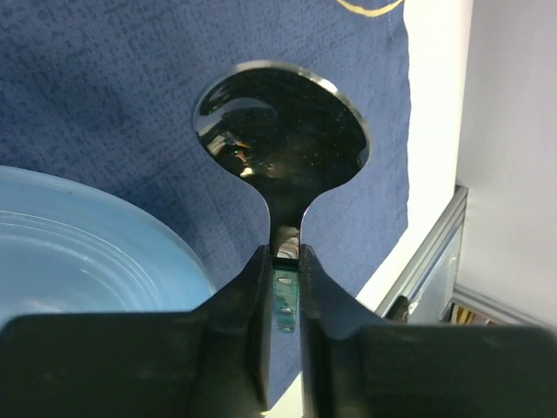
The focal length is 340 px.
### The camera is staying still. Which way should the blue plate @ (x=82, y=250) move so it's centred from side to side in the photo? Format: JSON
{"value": "right"}

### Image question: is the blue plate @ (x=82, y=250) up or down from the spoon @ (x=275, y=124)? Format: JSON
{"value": "down"}

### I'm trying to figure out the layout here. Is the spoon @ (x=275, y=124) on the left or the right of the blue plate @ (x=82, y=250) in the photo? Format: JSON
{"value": "right"}

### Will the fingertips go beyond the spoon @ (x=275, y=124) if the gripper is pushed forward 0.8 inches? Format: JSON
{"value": true}

